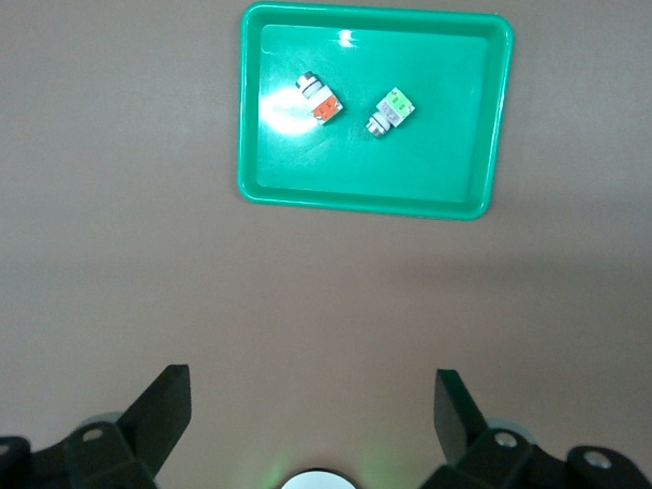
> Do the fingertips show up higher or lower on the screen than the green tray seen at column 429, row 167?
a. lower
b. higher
a
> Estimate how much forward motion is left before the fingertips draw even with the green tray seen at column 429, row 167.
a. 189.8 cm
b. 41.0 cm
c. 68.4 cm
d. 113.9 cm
b
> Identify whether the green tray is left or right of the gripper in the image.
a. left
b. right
b
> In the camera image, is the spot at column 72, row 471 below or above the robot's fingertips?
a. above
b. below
b
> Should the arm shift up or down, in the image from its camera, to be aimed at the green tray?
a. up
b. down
a
